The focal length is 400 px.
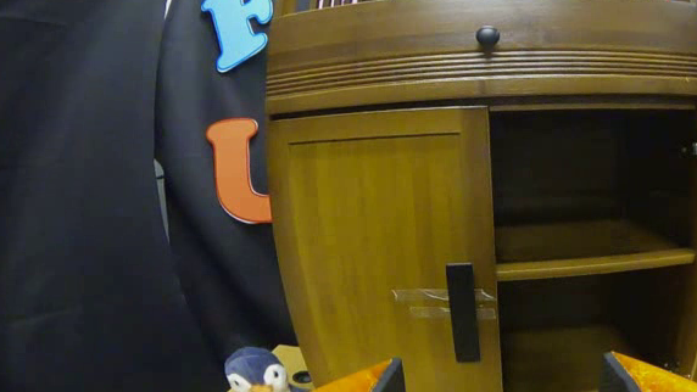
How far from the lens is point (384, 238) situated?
44.3 centimetres

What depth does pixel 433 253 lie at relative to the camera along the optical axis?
42.7cm

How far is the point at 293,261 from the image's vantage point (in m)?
0.482

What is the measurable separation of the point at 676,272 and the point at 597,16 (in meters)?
0.401

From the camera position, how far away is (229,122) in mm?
978

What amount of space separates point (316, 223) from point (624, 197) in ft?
1.881

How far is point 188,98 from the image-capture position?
3.204ft

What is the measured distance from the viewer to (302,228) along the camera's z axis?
47.1cm

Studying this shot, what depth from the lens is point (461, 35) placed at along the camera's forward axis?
1.267 feet

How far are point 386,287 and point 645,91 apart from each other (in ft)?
1.303

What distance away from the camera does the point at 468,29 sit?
0.383 meters

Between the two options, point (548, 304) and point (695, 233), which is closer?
point (695, 233)

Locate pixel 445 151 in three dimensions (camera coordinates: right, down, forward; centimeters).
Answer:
(10.3, -5.4, 40.5)

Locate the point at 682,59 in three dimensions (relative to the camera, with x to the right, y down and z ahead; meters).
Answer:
(0.358, -0.187, 0.292)

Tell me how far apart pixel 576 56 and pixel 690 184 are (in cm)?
23.7

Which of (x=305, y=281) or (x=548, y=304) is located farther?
(x=548, y=304)

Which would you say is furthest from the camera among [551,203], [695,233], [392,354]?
[551,203]

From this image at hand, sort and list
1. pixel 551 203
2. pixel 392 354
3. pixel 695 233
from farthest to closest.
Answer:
pixel 551 203 → pixel 392 354 → pixel 695 233

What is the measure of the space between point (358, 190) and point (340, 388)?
32.9cm

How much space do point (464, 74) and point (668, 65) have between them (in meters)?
0.239

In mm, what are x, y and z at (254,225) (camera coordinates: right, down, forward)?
(-249, 84, 989)

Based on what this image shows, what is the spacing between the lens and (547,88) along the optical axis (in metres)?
0.358

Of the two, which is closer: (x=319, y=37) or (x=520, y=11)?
(x=520, y=11)
